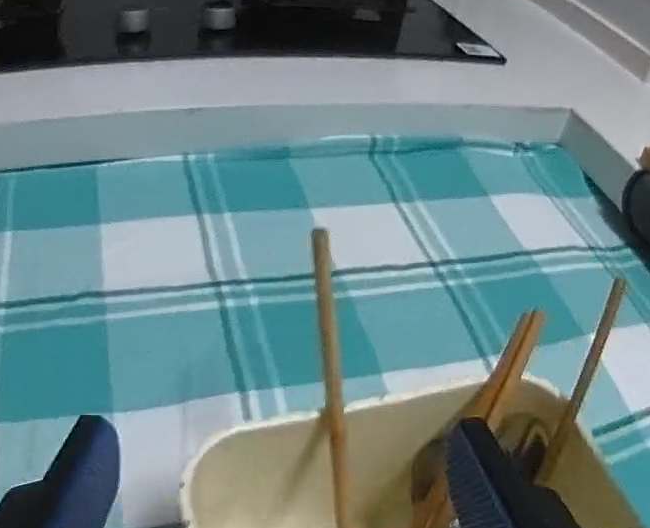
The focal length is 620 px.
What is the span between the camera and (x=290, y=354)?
39.3 cm

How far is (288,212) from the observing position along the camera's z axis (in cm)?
50.0

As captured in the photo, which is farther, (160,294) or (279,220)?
(279,220)

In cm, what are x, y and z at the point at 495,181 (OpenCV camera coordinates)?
(16.8, -8.1, 58.8)

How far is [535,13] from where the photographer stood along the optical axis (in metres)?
0.90

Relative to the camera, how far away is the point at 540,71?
27.59 inches

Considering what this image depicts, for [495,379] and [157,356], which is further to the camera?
[157,356]

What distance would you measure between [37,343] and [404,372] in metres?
0.24

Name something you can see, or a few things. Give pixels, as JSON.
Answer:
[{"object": "cream square container", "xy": [219, 523]}]

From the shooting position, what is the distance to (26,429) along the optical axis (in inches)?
12.52

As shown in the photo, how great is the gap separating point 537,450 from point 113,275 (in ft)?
0.99

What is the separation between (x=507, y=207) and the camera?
0.56m

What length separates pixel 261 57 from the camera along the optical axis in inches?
23.27

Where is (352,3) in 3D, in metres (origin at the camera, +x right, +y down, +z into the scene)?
(0.038, -0.325, 0.724)

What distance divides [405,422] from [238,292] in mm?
210

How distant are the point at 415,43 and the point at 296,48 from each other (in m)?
0.15

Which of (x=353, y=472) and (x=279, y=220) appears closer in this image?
(x=353, y=472)

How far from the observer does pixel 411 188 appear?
555 millimetres
